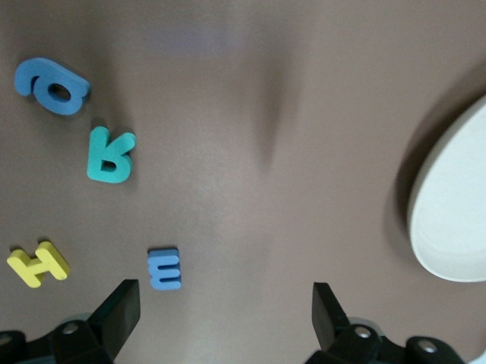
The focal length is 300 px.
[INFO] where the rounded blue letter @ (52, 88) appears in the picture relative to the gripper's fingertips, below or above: above
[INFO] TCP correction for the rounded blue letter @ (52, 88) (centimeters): 10 to the left / 12 up
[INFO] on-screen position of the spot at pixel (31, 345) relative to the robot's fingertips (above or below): below
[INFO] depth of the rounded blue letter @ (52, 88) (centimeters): 16
